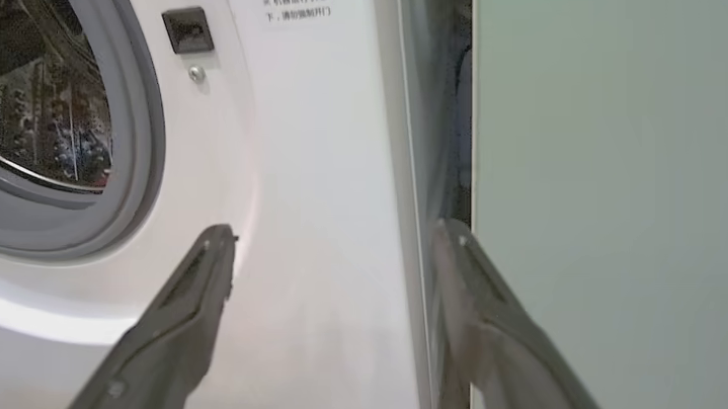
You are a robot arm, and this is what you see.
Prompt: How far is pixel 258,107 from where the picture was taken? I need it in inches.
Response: 9.3 in

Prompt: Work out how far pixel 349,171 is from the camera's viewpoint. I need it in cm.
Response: 25.1 cm

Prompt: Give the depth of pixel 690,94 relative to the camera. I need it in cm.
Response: 20.3 cm

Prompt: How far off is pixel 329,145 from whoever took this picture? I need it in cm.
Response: 24.3 cm

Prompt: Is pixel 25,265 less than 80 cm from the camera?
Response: yes

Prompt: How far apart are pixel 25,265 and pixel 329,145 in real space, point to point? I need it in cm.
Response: 32.5 cm

